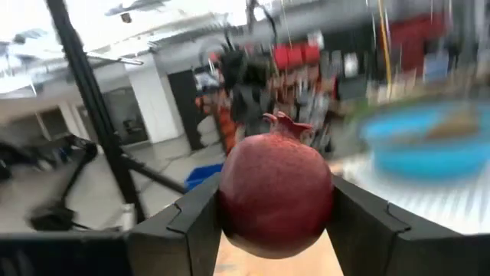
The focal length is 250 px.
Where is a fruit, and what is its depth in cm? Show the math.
Pixel: (276, 187)
Endpoints: (224, 164), (330, 212)
Apparent size = sqrt((330 - 224)^2 + (212 - 164)^2) = 116 px
Real size: about 4.0 cm
Distance = focal length * real size / apparent size = 250 * 4.0 / 116 = 8.6 cm
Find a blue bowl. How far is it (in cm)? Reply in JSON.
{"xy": [434, 160], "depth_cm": 30.8}
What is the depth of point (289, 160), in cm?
8.3
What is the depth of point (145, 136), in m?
4.84
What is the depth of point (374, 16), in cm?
361.8
